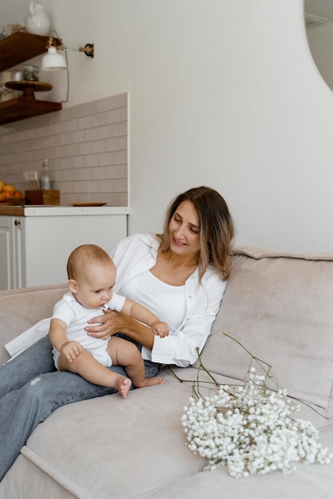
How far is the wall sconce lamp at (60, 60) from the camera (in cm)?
354.5
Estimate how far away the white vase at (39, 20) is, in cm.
395.1
